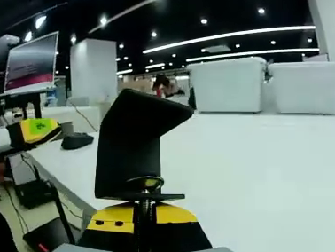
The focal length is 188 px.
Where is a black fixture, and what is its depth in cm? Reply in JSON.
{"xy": [130, 142], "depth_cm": 12.7}
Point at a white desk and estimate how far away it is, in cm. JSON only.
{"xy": [281, 182], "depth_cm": 18.7}
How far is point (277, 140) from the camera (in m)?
0.363
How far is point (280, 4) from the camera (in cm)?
279.6
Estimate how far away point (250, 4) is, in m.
3.150
